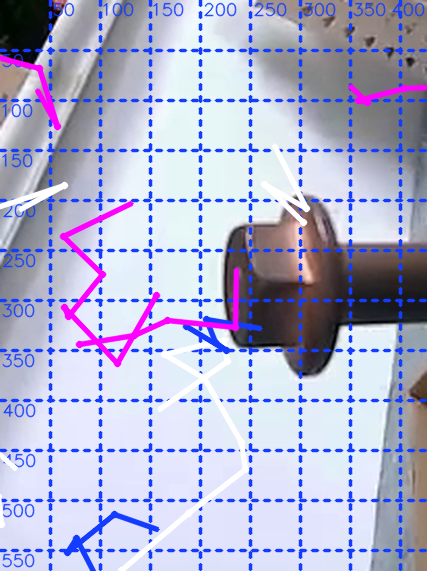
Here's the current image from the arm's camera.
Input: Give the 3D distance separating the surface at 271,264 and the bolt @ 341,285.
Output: 0.9 cm
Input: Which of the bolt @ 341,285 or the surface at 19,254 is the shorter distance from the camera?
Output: the bolt @ 341,285
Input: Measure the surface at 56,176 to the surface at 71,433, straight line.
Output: 16.3 cm
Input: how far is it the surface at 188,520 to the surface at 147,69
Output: 31.4 cm
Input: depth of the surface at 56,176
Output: 57.5 cm
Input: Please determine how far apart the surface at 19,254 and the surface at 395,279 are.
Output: 44.3 cm
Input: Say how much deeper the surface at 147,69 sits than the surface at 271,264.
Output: 53.2 cm
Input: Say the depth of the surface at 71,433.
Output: 50.0 cm
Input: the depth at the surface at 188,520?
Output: 49.8 cm
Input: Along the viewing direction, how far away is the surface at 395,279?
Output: 11.7 cm
